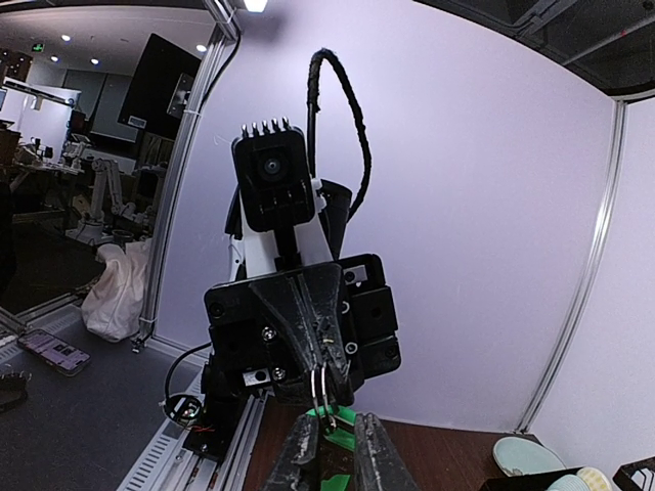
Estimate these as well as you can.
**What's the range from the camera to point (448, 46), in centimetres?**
66.1 centimetres

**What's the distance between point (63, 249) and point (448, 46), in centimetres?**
355.8 centimetres

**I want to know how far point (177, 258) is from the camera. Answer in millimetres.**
714 millimetres

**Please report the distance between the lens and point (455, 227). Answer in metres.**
0.715 metres

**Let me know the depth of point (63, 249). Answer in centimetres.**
269.2 centimetres

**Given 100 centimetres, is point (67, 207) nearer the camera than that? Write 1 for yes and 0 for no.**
0

